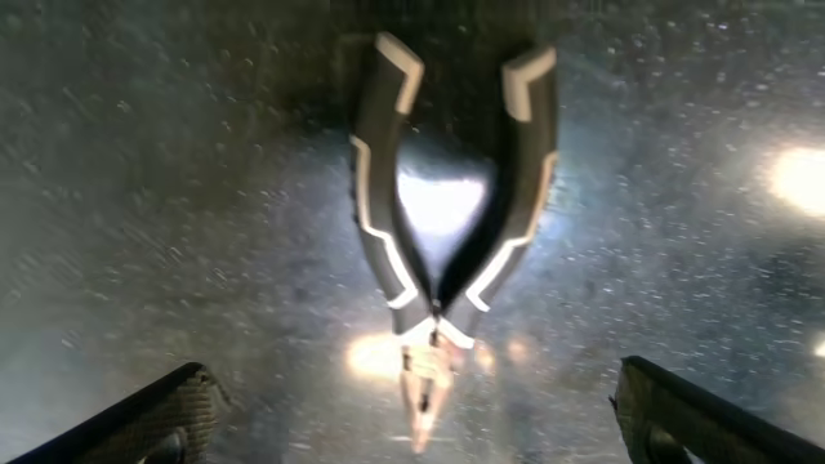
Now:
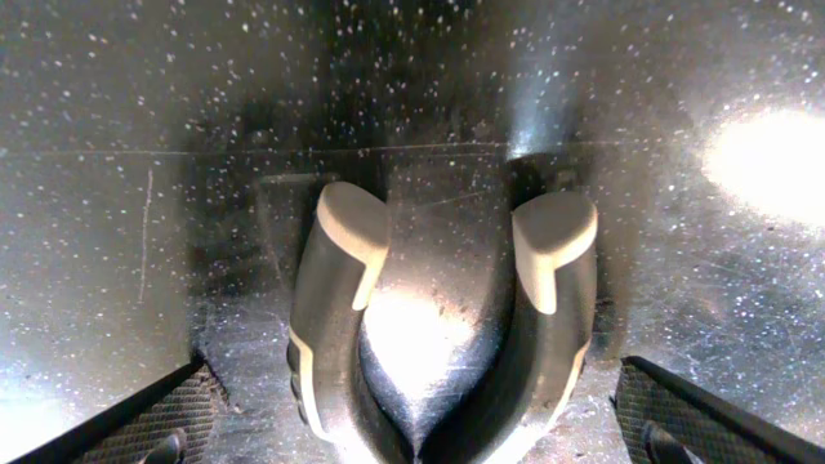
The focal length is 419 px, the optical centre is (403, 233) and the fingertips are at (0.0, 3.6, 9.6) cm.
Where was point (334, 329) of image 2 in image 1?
[383, 127]
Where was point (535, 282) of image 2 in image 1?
[514, 97]
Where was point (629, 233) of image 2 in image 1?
[585, 88]
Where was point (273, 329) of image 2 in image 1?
[337, 164]
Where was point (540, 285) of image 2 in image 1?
[517, 96]
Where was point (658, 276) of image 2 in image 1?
[609, 127]
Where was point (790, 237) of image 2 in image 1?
[704, 96]
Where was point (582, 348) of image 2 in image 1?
[552, 153]
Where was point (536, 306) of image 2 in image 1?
[516, 116]
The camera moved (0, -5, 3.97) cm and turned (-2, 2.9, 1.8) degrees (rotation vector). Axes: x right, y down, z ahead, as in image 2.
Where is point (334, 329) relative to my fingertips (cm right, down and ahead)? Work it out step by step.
In image 1: (383, 127)
Lens distortion: small
Corrected for the turn = (383, 127) rotated by (2, -2.9, -1.8) degrees = (358, 112)
Parallax in y = 112 − 329 = -217 px
Pixels from centre = 112 − 233 = -121 px
Depth = (focal length × move down − pixels from centre × move ahead) ÷ parallax = (419 × (-5) − (-121) × 3.97) ÷ (-217) = (-2095 − (-480.37)) ÷ (-217) = -1614.63 ÷ (-217) = 7.4 cm
Right of the camera = (x − centre x) × depth ÷ focal length = (334 − 403) × 7.4 ÷ 419 = -1.2 cm
Down from the camera = (y − centre y) × depth ÷ focal length = (329 − 233) × 7.4 ÷ 419 = 1.7 cm
Offset = (right, down, depth) − fingertips = (-1.2, 1.7, 7.4) − (0.0, 3.6, 9.6) = (-1.2, -1.9, -2.2) cm
Between the fingers? no
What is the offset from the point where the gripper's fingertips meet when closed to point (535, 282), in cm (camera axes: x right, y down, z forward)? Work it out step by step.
In image 1: (514, 97)
Lens distortion: small
Corrected for the turn = (514, 97) rotated by (2, -2.9, -1.8) degrees = (488, 79)
Parallax in y = 79 − 282 = -203 px
Pixels from centre = 79 − 233 = -154 px
Depth = (focal length × move down − pixels from centre × move ahead) ÷ parallax = (419 × (-5) − (-154) × 3.97) ÷ (-203) = (-2095 − (-611.38)) ÷ (-203) = -1483.62 ÷ (-203) = 7.3 cm
Right of the camera = (x − centre x) × depth ÷ focal length = (535 − 403) × 7.3 ÷ 419 = 2.3 cm
Down from the camera = (y − centre y) × depth ÷ focal length = (282 − 233) × 7.3 ÷ 419 = 0.9 cm
Offset = (right, down, depth) − fingertips = (2.3, 0.9, 7.3) − (0.0, 3.6, 9.6) = (2.3, -2.7, -2.3) cm
Between the fingers? no
